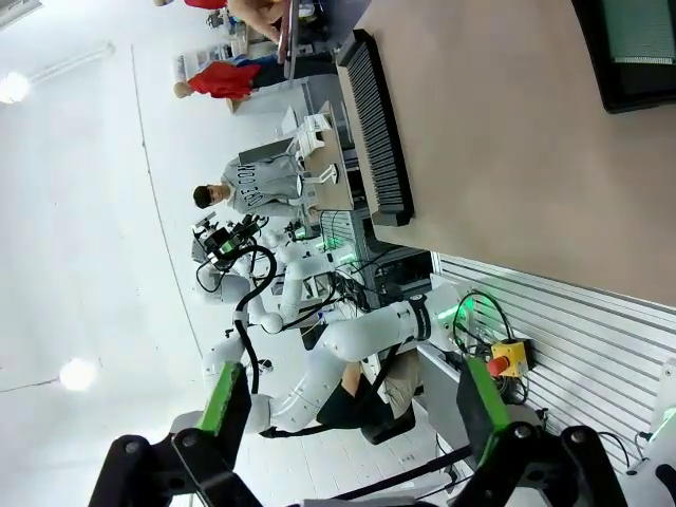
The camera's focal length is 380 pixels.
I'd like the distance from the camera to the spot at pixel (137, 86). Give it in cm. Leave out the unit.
404.3
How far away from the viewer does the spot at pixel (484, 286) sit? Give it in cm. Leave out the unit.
92.2
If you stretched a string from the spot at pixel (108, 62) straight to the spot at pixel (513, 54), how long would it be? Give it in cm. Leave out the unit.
521.3
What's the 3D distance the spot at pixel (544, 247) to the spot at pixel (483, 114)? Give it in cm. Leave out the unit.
21.8
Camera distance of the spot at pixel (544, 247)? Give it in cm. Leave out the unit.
47.2
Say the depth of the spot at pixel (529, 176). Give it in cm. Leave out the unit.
46.4
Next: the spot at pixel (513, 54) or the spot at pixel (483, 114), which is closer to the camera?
spot at pixel (513, 54)
